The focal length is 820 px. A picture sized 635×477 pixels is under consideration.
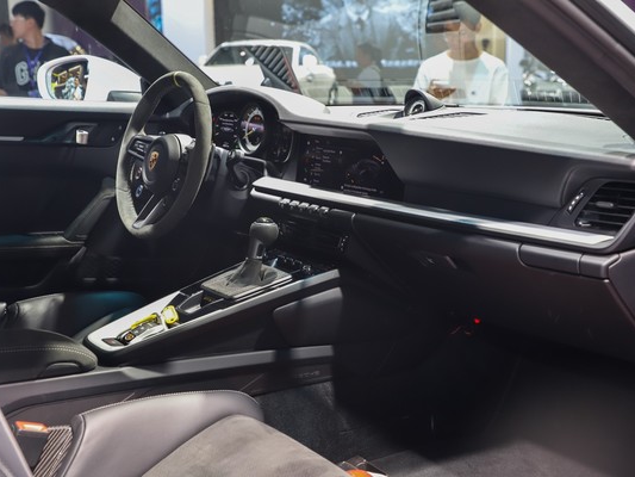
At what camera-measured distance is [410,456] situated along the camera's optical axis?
254 centimetres

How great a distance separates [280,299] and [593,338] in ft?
2.82

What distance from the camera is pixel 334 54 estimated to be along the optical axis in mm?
11534

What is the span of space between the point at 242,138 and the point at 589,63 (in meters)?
1.48

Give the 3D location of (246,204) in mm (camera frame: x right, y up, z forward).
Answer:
(-227, 108, 2611)

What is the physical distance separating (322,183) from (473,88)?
1584 mm

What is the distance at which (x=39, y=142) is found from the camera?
10.7 ft

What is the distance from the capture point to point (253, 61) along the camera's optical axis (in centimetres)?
533

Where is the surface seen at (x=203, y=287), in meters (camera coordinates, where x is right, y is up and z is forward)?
(-0.34, -0.15, 2.44)

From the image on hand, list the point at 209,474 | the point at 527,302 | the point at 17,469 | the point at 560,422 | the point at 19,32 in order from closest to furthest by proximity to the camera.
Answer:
1. the point at 17,469
2. the point at 209,474
3. the point at 527,302
4. the point at 560,422
5. the point at 19,32

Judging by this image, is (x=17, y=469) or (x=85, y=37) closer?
(x=17, y=469)

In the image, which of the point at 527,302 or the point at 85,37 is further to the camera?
the point at 85,37

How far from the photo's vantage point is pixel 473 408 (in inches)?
108

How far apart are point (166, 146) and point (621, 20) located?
1.31 m

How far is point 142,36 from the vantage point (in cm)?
284

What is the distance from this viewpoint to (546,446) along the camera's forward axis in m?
2.54

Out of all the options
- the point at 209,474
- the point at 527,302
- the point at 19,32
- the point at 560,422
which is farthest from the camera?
the point at 19,32

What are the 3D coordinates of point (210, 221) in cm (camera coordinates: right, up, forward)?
(-34, 5, 261)

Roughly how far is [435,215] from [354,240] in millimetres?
364

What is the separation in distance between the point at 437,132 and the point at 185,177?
70 cm

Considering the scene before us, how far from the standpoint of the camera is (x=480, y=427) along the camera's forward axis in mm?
2686

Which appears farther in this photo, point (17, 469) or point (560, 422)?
point (560, 422)

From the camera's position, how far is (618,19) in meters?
1.42
